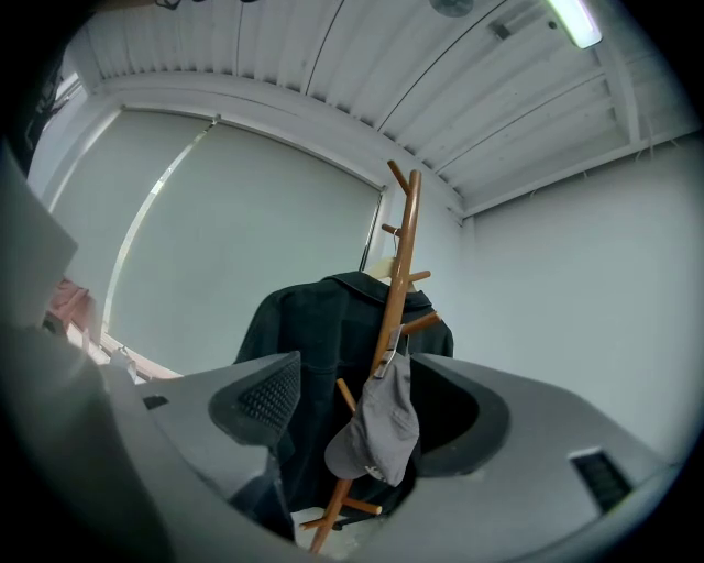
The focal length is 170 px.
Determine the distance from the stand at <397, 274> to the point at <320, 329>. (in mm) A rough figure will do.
178 millimeters
